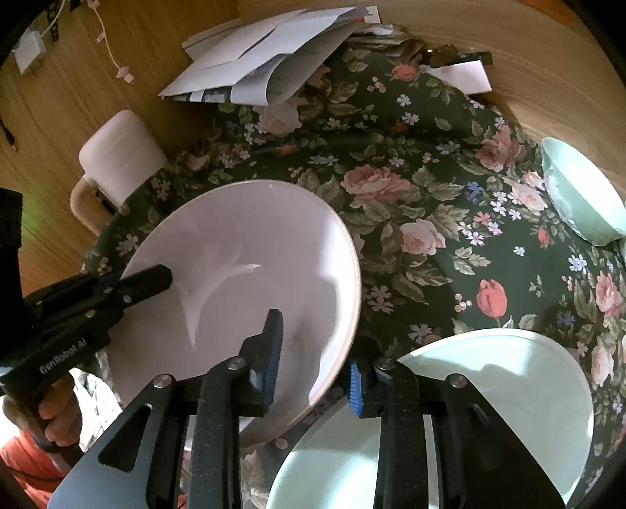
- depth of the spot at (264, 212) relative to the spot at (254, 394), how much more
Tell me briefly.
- Depth difference is 0.075 metres.
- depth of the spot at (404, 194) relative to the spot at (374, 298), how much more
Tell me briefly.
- Depth difference is 0.038 metres.
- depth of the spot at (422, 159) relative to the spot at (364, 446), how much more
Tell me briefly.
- Depth difference is 0.115 metres.
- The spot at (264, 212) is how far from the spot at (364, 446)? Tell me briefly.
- That's roughly 0.140 metres.
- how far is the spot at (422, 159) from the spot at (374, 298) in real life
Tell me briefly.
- That's roughly 0.153 metres.
